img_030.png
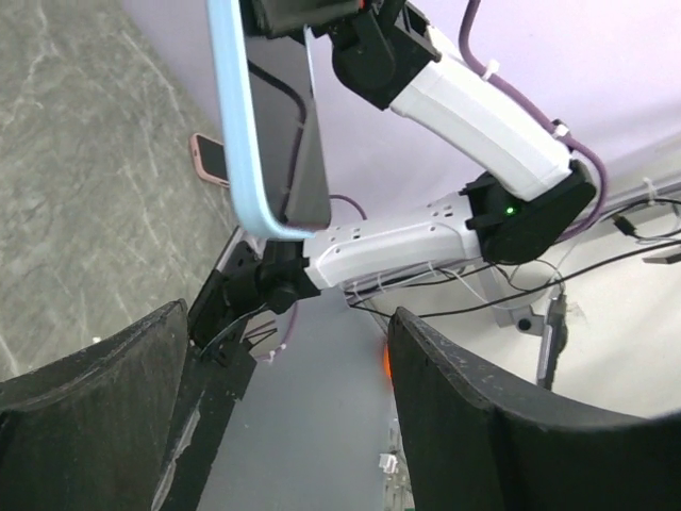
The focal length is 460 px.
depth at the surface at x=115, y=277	485mm.
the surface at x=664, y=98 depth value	731mm.
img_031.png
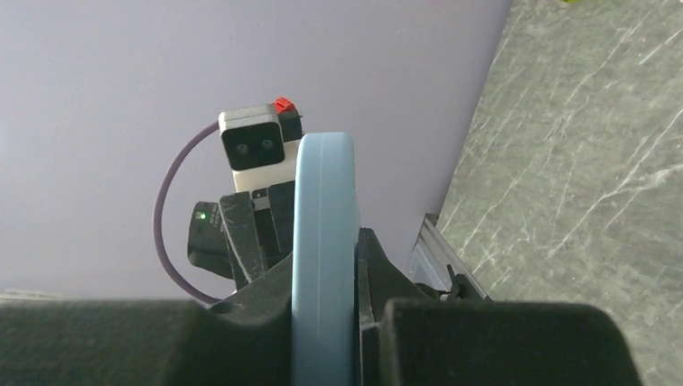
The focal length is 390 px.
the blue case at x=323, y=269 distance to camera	84mm.
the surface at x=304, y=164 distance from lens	98mm.
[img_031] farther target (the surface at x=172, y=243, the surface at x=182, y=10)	The surface at x=172, y=243.
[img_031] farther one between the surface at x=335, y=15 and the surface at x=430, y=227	The surface at x=430, y=227.
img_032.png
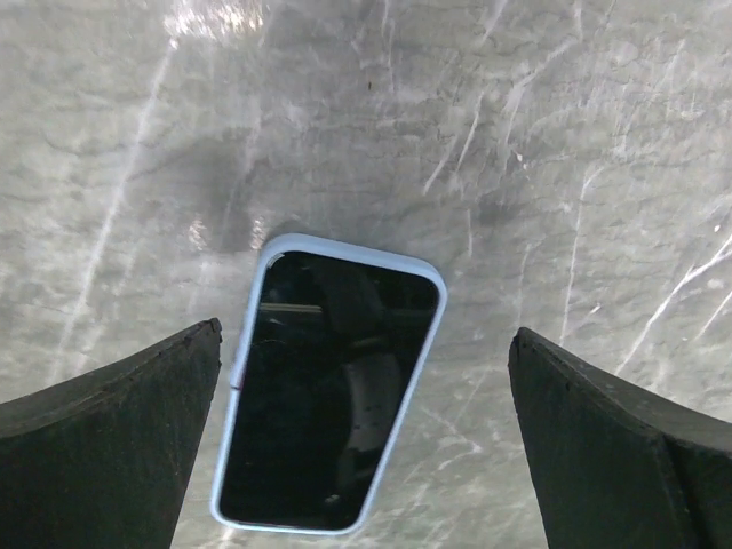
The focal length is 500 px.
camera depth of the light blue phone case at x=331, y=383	210mm.
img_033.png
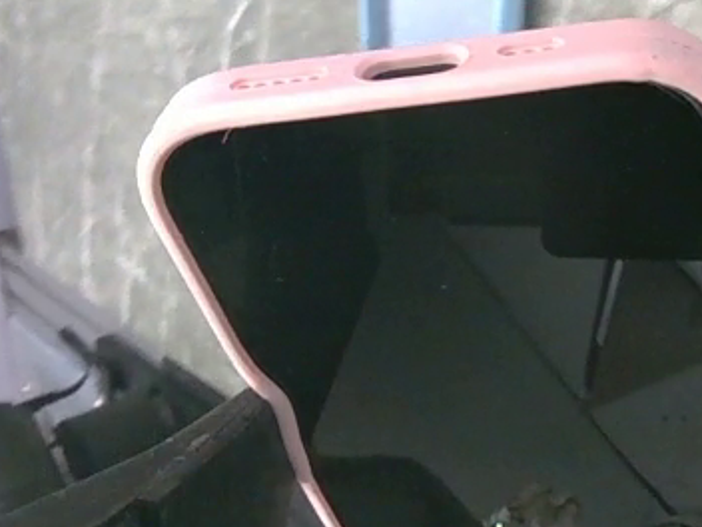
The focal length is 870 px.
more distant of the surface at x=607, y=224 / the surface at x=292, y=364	The surface at x=292, y=364.
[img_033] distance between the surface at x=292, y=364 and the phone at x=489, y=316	30mm.
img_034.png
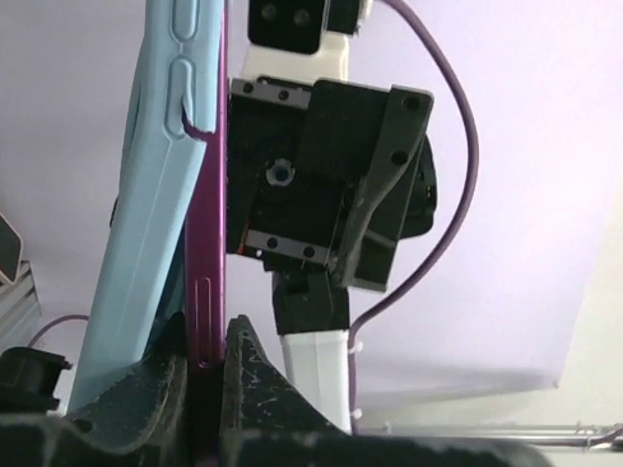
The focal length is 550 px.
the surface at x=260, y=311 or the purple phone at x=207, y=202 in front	The purple phone at x=207, y=202.
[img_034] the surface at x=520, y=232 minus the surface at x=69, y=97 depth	174mm.
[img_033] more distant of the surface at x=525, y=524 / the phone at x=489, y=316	The surface at x=525, y=524.
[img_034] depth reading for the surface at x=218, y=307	107mm.
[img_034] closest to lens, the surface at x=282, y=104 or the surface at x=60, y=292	The surface at x=282, y=104.
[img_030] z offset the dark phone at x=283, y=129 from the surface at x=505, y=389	87mm.
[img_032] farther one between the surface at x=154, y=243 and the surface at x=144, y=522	The surface at x=154, y=243.
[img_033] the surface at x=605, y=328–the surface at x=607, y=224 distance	18mm.
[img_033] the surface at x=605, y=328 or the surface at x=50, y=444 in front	The surface at x=605, y=328.
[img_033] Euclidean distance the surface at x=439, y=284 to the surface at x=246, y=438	34mm.
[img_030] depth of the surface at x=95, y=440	81mm.
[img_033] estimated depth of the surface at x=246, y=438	124mm.
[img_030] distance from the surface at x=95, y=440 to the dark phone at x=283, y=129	123mm.
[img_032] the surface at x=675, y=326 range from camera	232mm.
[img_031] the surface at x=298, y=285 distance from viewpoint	82mm.
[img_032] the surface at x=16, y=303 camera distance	192mm.
